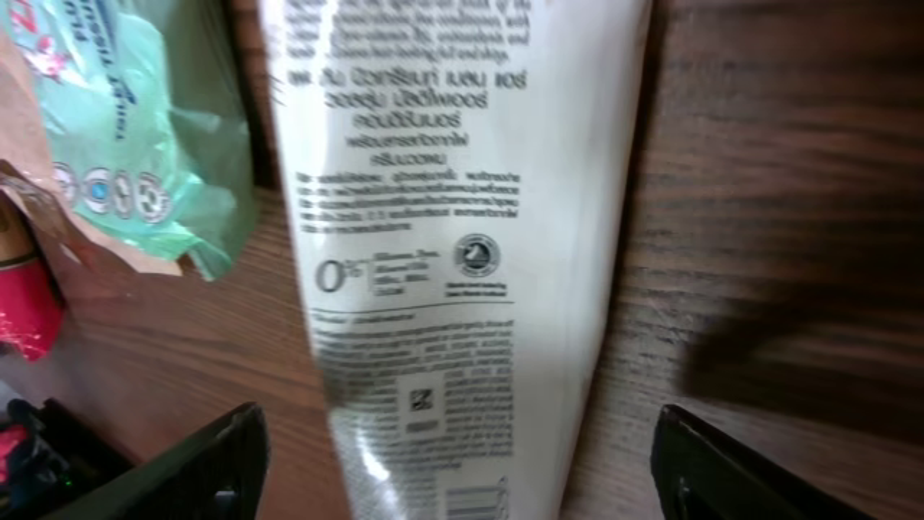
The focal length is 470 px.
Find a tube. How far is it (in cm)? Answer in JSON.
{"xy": [454, 101], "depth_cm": 6.9}
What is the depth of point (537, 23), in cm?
6.7
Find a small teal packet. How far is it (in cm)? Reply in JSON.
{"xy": [130, 59], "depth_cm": 12.2}
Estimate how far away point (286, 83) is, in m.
0.07
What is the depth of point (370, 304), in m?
0.08
